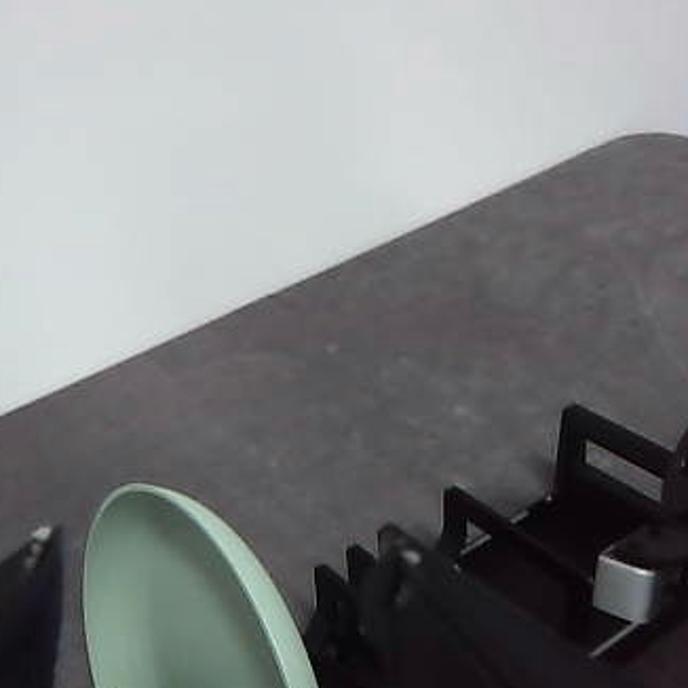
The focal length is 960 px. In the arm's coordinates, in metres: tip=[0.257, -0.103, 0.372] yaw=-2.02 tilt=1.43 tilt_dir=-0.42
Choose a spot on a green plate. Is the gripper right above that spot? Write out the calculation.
Green plate: at (205, 684)
Spot straight below the gripper: below the picture
Offset right in the picture ≈ -0.057 m
Offset up in the picture ≈ 0.233 m
Picture right, in the arm's axes = (cos(yaw), sin(yaw)) = (cos(-2.02), sin(-2.02)) = (-0.434, -0.901)
Picture up, in the arm's axes = (-sin(yaw), cos(yaw)) = (0.901, -0.434)
Move = offset right × picture right + offset up × picture up = -0.057 × (-0.434, -0.901) + 0.233 × (0.901, -0.434) = (0.235, -0.050) m
Goal = tip + move = (0.257, -0.103) + (0.235, -0.050) = (0.492, -0.153) m
Length of the move = √(0.235² + (-0.050)²) = 0.240 m
Lined up (within 0.02 m)? 0.240 ≥ 0.02, so no
